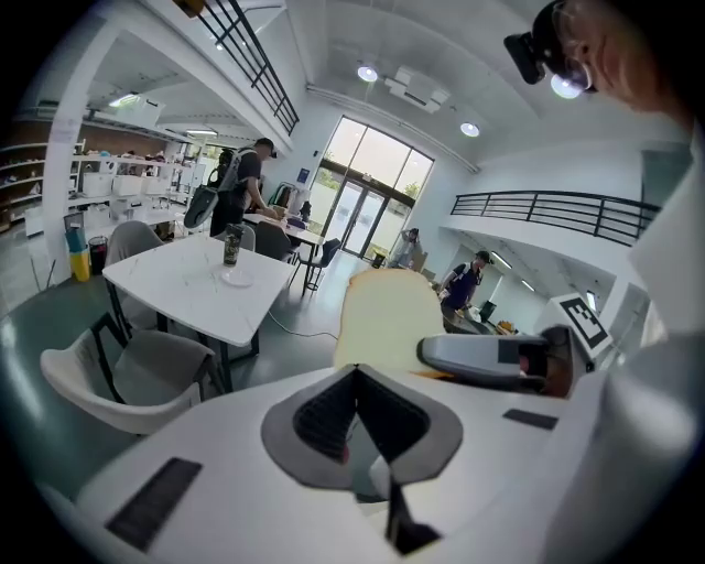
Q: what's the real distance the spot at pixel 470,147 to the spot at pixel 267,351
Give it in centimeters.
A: 722.3 cm
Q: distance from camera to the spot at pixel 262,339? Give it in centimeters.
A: 131.3 cm
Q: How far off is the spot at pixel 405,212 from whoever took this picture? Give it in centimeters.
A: 527.2 cm
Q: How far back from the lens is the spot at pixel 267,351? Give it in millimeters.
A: 1222 mm
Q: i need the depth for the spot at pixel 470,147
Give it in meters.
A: 3.805 m
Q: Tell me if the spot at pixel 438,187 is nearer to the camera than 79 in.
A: no
